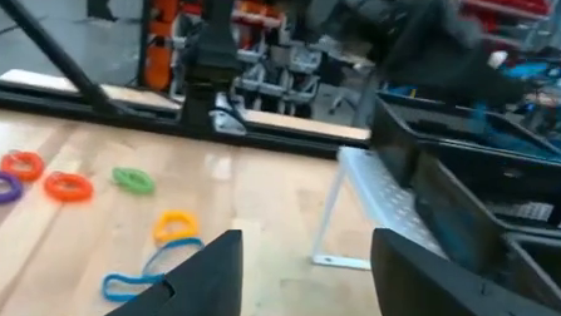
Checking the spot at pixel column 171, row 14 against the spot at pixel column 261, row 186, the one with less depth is the spot at pixel column 261, row 186.
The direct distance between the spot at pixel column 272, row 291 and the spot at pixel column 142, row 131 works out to 37.4cm.
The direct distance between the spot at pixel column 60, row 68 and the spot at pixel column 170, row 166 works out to 22.3cm.
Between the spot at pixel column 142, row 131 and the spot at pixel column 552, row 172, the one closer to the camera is the spot at pixel column 552, row 172.
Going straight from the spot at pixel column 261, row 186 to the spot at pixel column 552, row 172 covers 35.2cm.
